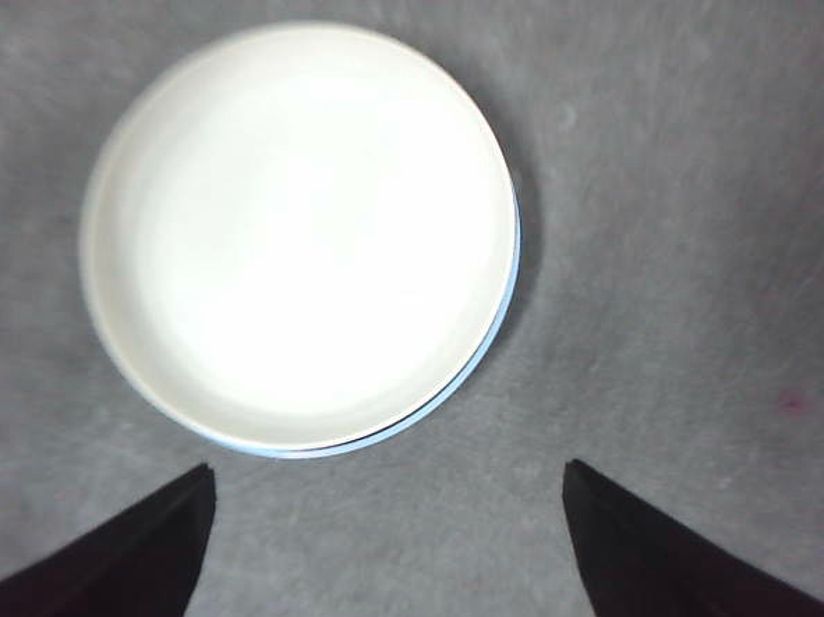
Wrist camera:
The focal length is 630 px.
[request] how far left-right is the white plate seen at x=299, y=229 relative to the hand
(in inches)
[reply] 1.9 inches left.
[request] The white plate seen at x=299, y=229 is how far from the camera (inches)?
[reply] 12.8 inches.
